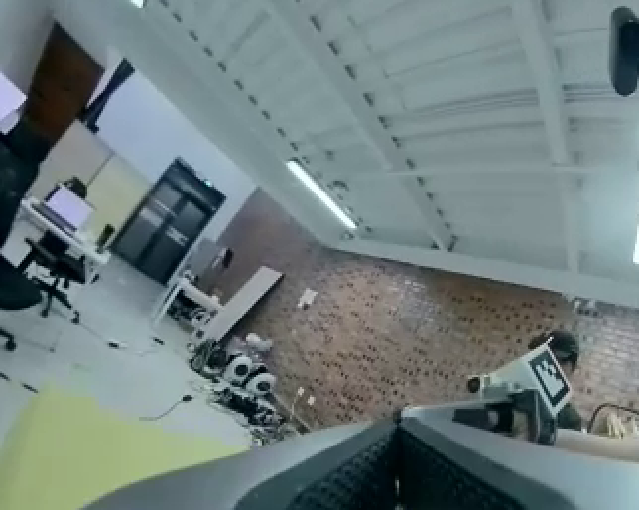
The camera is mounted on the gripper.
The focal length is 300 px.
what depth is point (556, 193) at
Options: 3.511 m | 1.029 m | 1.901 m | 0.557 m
1.901 m
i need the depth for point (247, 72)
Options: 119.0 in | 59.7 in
119.0 in
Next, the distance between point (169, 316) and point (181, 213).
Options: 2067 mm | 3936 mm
3936 mm
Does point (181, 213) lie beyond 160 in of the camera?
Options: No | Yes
Yes
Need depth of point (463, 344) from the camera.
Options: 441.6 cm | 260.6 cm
260.6 cm
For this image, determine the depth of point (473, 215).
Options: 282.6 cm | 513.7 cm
282.6 cm
